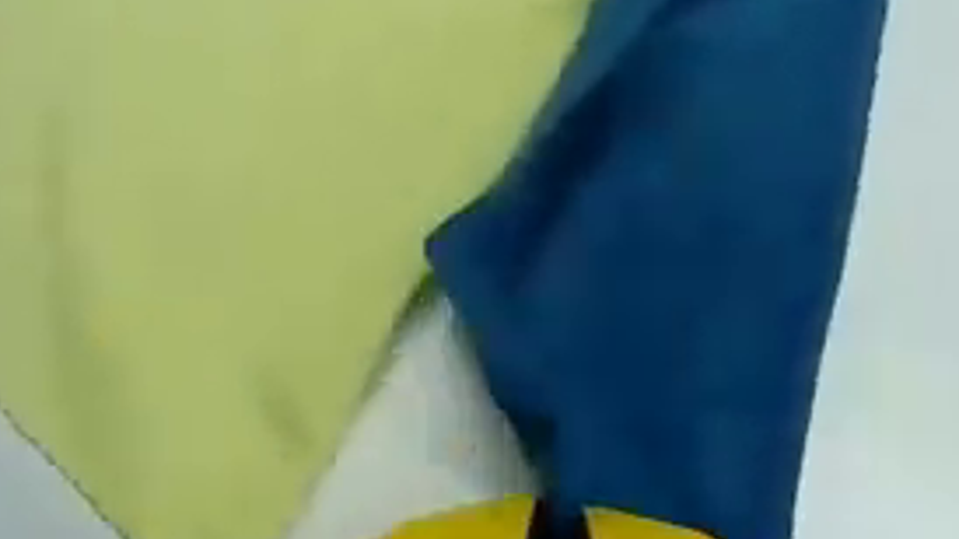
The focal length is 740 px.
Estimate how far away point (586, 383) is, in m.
0.147
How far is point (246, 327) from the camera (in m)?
0.160
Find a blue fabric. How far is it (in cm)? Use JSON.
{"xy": [638, 278], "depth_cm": 16.4}
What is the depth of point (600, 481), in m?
0.132
